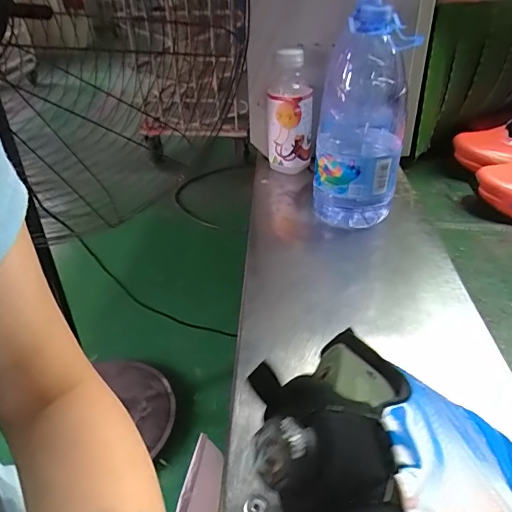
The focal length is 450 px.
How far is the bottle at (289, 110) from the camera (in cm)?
68.4
